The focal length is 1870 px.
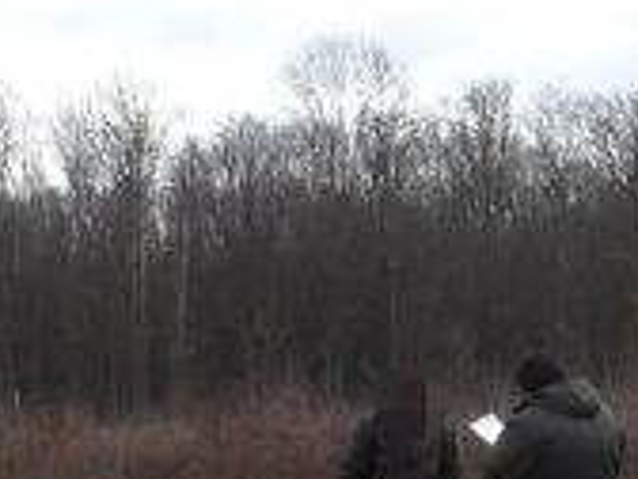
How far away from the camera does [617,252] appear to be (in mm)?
58483

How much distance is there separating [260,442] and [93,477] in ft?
5.60

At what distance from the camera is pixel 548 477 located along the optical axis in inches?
331

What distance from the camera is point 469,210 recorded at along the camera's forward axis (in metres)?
59.5

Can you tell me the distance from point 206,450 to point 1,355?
38101mm

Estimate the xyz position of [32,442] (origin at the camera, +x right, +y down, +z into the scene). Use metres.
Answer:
(-3.04, 2.20, 20.84)

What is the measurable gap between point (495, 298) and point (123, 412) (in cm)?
2798

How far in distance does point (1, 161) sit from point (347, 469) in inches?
2079

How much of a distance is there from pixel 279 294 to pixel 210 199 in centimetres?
422

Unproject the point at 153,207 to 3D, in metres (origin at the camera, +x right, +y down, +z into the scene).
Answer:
(-4.96, -0.96, 58.97)

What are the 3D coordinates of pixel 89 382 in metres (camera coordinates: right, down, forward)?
(-6.57, 4.16, 56.07)

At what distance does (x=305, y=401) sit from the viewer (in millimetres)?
22782

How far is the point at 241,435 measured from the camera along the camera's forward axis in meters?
20.2

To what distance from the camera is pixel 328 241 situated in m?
57.5

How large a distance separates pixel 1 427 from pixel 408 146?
39.2 m

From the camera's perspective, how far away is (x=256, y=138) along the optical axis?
6134 centimetres

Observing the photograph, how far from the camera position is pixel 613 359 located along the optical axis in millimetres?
50411

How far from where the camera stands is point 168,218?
2319 inches
